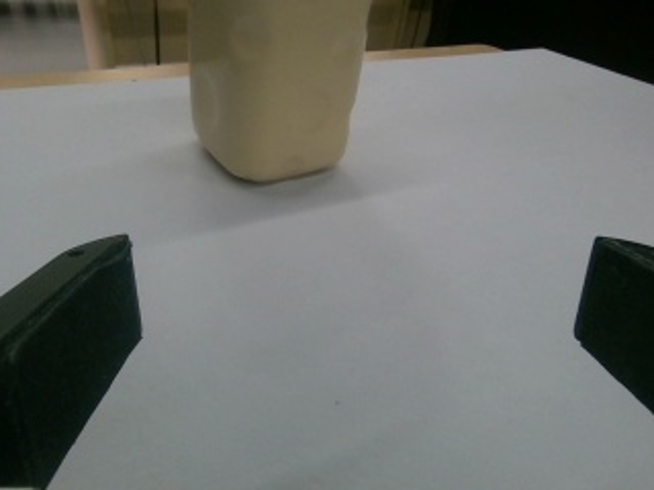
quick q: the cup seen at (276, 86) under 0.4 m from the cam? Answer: yep
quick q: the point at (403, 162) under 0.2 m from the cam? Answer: nope
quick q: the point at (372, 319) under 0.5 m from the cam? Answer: yep
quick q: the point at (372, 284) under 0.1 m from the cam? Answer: nope
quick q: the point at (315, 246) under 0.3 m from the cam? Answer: yep
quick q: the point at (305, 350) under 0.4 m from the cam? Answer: yep
